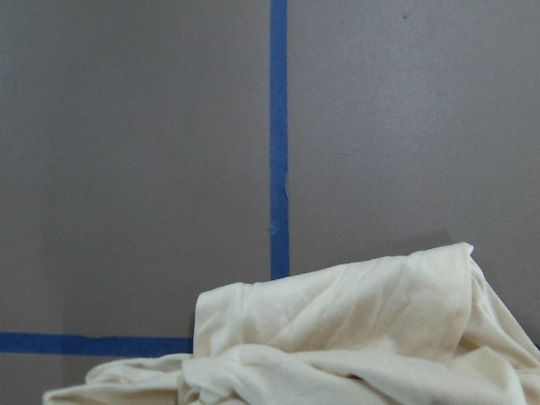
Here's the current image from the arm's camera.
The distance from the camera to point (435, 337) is 17.8 centimetres.
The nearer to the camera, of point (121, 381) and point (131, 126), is point (121, 381).
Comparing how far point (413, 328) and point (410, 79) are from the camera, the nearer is point (413, 328).
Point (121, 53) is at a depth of 22.8 centimetres.
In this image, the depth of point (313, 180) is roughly 21.1 centimetres.
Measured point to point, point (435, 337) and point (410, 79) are 13.8 centimetres apart.
